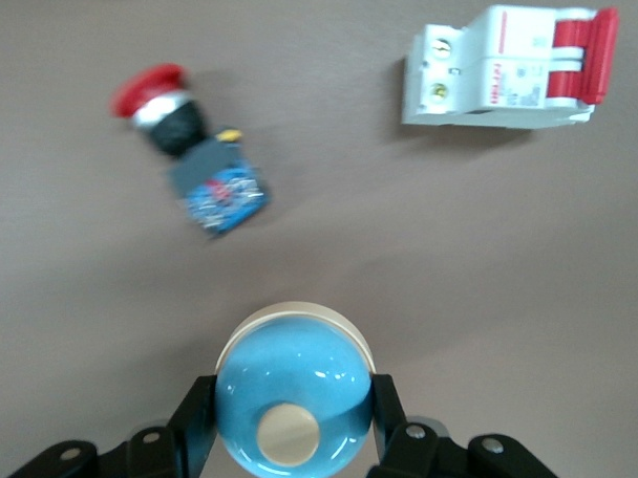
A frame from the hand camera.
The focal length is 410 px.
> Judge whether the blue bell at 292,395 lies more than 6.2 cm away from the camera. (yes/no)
yes
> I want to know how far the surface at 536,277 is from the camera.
23.0 cm
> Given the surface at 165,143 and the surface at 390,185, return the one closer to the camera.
the surface at 165,143
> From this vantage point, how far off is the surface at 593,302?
23.4 cm
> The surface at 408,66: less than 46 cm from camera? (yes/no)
yes
